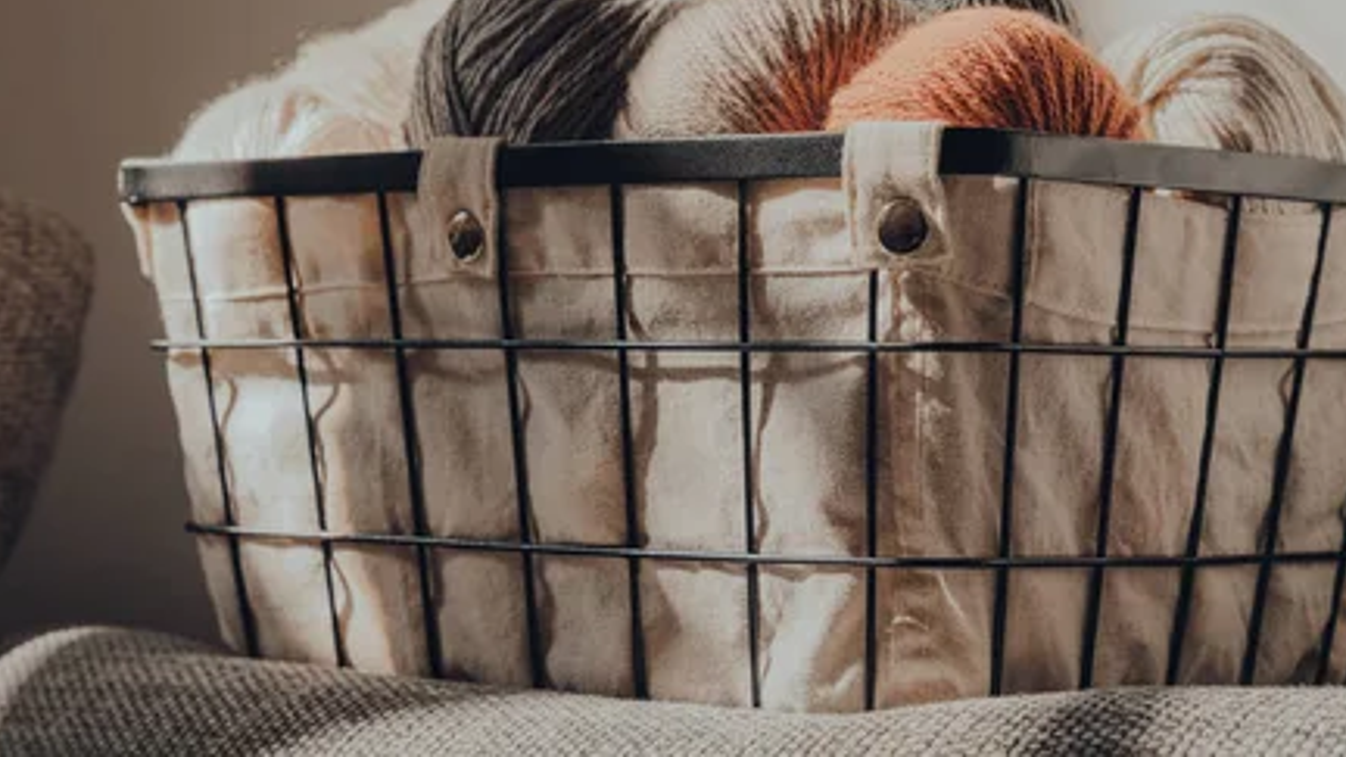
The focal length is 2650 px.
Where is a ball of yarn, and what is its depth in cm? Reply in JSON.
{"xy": [989, 79], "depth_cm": 72.8}
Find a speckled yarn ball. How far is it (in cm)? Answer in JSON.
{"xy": [761, 54], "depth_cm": 75.4}
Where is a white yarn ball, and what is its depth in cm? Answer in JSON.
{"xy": [325, 91], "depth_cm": 87.1}
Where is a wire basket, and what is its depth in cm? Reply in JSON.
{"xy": [786, 409], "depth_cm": 73.7}
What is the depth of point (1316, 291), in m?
0.790
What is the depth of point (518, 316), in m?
0.775
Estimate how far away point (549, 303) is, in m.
0.769
